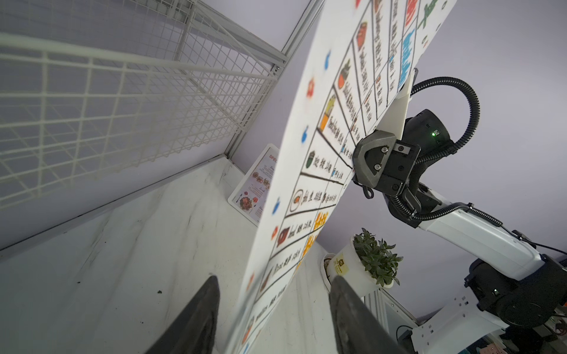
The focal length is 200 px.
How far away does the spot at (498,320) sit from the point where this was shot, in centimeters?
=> 36.0 cm.
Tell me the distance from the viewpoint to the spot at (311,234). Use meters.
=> 0.166 m.
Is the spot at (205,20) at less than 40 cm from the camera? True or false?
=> True.
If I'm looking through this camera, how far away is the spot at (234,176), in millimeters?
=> 732 mm.
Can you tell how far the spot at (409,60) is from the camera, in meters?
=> 0.170 m.
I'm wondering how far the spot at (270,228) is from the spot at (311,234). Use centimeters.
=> 9.9 cm.
